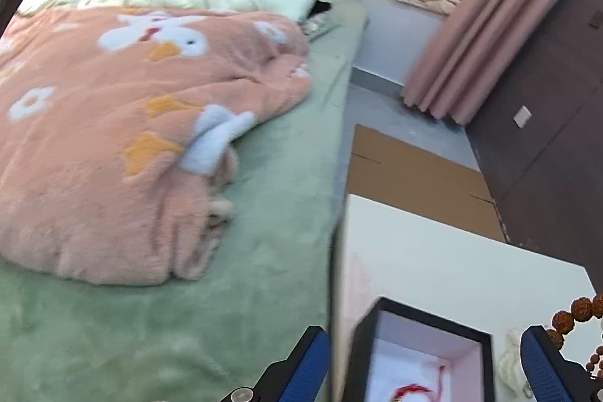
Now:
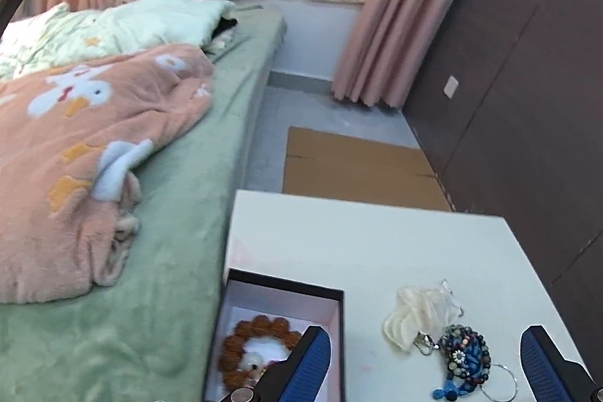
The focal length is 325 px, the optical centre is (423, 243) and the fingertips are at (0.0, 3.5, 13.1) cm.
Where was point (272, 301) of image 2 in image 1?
[416, 336]
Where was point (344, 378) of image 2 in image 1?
out of view
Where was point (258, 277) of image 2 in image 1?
[406, 309]
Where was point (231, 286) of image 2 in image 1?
[381, 317]
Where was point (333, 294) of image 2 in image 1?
[476, 336]
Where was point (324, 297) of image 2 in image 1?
[466, 338]
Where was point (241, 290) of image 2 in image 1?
[391, 322]
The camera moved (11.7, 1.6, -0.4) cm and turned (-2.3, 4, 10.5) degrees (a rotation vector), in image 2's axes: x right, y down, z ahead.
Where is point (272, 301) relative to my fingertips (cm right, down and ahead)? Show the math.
In image 1: (416, 336)
Lens distortion: too large to triangulate
Depth: about 26.4 cm
Right of the camera: about -13.5 cm
Down from the camera: about 5.1 cm
From the fingertips = (right, down, depth) - fingertips = (-13.5, 5.1, 26.4) - (0.0, 3.5, 13.1) = (-13.5, 1.6, 13.3) cm
Between the fingers? no
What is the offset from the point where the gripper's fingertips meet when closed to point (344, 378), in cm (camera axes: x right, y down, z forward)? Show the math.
In image 1: out of view, so can't triangulate
Depth: about 21.9 cm
Right of the camera: about -5.8 cm
Down from the camera: about 9.9 cm
From the fingertips = (right, down, depth) - fingertips = (-5.8, 9.9, 21.9) - (0.0, 3.5, 13.1) = (-5.8, 6.4, 8.8) cm
Between the fingers? no
